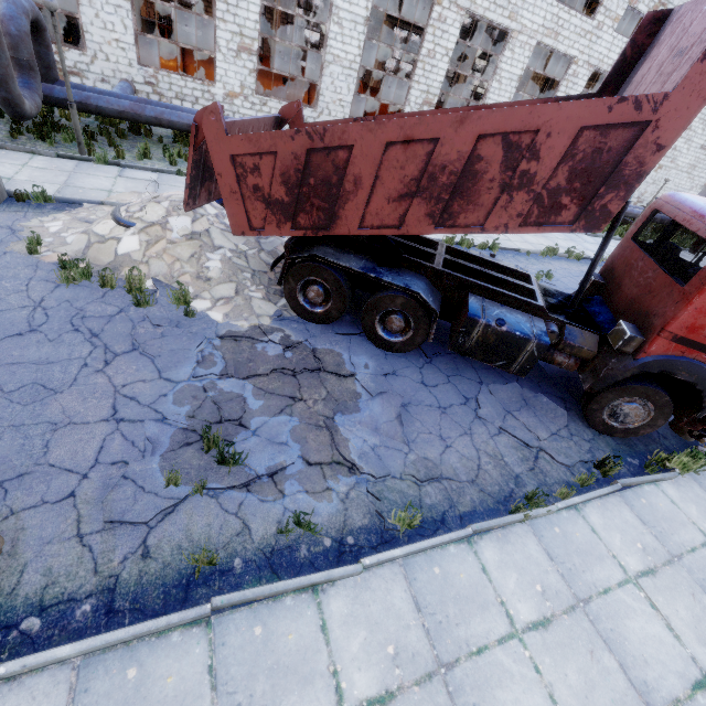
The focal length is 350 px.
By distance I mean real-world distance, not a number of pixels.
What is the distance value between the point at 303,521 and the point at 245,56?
18250mm

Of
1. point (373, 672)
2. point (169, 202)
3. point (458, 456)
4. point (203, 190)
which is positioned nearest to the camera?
point (373, 672)

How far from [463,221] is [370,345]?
9.30 feet

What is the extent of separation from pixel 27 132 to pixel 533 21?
21.9 m

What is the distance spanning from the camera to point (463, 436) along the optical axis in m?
5.73

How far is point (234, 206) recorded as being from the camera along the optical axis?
5762mm

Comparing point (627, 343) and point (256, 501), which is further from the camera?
point (627, 343)

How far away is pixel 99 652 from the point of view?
9.53 feet

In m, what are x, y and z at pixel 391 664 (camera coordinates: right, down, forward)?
(0.36, 2.92, 3.31)

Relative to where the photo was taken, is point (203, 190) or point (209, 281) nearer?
point (203, 190)

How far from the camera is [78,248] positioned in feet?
22.2

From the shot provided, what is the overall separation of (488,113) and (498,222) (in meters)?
1.30

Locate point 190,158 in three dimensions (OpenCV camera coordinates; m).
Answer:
(-2.55, -3.05, 5.53)

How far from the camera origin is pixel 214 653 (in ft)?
10.1

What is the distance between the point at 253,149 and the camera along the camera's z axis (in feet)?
17.0

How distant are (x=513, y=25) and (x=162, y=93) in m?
16.6

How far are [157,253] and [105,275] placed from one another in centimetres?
103

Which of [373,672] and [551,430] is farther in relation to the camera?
[551,430]

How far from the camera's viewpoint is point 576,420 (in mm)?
6750

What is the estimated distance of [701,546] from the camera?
5.23 metres

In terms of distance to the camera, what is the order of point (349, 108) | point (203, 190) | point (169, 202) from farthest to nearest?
point (349, 108) > point (169, 202) > point (203, 190)

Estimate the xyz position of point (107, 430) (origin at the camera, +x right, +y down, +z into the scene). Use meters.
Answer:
(-3.01, 0.96, 4.34)

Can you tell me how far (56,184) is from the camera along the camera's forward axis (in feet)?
28.6
